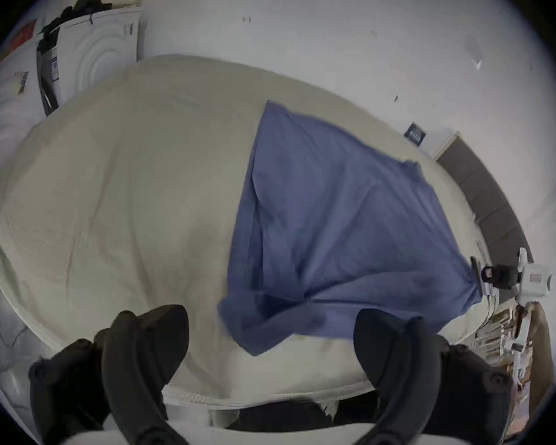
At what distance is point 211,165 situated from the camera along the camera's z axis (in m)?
0.229

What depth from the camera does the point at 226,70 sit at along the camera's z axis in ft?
1.770

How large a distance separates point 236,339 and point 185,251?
3.81 inches

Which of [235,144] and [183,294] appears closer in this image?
[183,294]

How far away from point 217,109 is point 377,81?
105.0 cm

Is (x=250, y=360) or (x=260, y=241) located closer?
(x=250, y=360)

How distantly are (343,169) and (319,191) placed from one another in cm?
10.3

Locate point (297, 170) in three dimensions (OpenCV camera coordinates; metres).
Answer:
(0.032, -0.083, 0.283)

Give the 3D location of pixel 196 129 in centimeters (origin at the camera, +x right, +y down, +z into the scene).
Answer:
(-13.4, -15.7, 26.1)

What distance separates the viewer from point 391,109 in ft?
2.958

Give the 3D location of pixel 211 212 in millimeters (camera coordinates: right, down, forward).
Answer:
(-74, -12, 195)

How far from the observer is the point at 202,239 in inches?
6.95

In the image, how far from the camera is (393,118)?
0.953 metres

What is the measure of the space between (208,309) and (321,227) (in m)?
0.172

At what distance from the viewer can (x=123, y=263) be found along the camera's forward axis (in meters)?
0.133

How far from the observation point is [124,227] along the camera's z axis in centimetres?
14.9

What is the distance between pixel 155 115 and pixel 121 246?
0.855 ft

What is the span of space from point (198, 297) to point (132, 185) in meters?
0.159

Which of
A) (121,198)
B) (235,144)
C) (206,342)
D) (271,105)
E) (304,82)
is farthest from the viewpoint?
(304,82)

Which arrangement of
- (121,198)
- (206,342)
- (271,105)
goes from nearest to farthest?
(206,342) < (121,198) < (271,105)

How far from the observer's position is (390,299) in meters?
0.222

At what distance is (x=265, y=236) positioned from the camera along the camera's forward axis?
8.01 inches

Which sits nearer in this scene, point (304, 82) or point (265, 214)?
point (265, 214)
